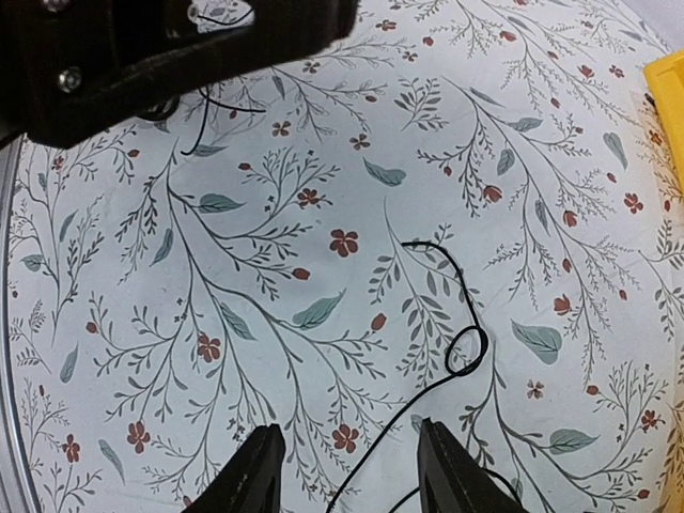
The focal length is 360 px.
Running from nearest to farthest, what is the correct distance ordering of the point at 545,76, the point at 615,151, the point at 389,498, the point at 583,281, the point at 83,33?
the point at 83,33 → the point at 389,498 → the point at 583,281 → the point at 615,151 → the point at 545,76

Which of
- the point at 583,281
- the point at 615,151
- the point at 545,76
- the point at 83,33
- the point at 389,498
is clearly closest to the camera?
the point at 83,33

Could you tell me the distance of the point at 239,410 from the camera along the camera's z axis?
0.575 ft

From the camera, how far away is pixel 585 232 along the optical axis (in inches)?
7.49

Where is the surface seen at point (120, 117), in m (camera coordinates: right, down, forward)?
(-0.056, -0.034, 0.075)

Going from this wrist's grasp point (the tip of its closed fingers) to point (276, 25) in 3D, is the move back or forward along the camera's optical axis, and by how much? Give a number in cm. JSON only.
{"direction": "back", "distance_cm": 3.1}

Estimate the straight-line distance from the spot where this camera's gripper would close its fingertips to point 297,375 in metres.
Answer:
0.090

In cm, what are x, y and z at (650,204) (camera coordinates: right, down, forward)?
(21.6, -3.5, 19.2)

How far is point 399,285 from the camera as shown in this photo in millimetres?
191

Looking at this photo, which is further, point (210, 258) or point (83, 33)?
point (210, 258)

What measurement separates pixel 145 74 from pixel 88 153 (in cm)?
25.2

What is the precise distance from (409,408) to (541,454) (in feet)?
0.258

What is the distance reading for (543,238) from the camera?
192 mm

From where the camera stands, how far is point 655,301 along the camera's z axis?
0.560 ft

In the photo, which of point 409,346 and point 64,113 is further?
point 409,346

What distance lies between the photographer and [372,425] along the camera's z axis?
16.8 cm

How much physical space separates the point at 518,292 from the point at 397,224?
0.256 feet

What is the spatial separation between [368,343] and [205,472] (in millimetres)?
116

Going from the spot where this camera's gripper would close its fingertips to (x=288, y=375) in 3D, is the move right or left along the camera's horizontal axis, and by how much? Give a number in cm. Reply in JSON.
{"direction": "left", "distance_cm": 3.0}

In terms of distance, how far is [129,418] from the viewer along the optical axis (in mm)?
176

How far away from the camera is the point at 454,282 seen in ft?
0.619

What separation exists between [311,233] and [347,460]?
0.124m

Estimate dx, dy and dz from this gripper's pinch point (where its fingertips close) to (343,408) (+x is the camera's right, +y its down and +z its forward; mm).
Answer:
(-1, 25, 79)

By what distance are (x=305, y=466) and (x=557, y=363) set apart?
14.4 centimetres

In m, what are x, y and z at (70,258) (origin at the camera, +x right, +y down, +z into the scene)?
(-0.201, 0.003, 0.216)

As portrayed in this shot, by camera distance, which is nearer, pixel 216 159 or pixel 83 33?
pixel 83 33

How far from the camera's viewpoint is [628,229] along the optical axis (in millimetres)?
188
